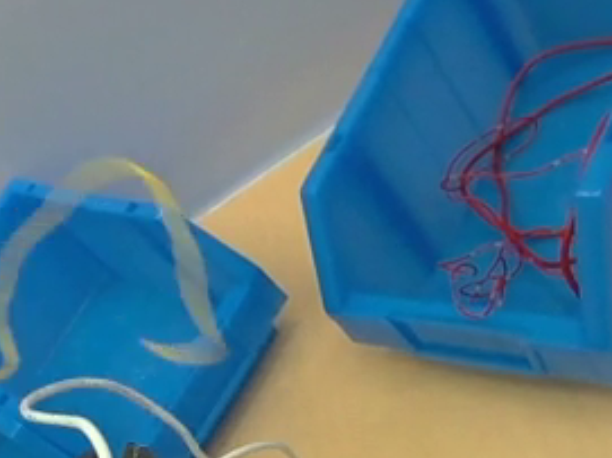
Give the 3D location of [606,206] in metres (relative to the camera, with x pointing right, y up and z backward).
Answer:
(0.110, 0.007, -0.359)

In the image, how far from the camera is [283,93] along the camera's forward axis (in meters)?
0.657

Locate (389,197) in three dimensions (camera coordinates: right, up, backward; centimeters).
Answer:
(4.2, 1.5, -48.9)

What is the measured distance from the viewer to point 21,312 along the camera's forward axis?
65.7 cm

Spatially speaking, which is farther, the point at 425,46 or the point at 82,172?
the point at 82,172

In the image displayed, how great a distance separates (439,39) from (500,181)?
3.44 inches

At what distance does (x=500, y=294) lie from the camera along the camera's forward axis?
48.6 centimetres

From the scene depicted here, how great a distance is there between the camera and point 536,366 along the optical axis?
0.421 metres

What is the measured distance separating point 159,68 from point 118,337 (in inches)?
7.59

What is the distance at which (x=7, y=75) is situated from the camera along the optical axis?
60.5 centimetres

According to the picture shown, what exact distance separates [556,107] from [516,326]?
7.56 inches

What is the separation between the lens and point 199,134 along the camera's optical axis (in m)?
0.664

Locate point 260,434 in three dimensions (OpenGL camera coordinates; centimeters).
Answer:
(-2.6, -12.1, -52.0)

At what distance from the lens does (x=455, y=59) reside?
529 millimetres

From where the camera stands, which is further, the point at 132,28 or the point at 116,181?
the point at 116,181

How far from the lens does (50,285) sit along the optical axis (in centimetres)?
67.2

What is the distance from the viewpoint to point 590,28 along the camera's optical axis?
55.8 cm

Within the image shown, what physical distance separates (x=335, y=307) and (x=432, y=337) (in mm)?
52

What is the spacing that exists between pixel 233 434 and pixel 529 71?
27.9 centimetres

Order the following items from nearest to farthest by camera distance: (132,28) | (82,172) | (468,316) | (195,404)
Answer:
1. (468,316)
2. (195,404)
3. (132,28)
4. (82,172)

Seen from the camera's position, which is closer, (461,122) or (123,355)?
(461,122)

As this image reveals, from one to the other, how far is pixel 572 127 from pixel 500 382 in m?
0.162

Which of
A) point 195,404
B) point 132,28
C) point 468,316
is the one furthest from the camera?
point 132,28
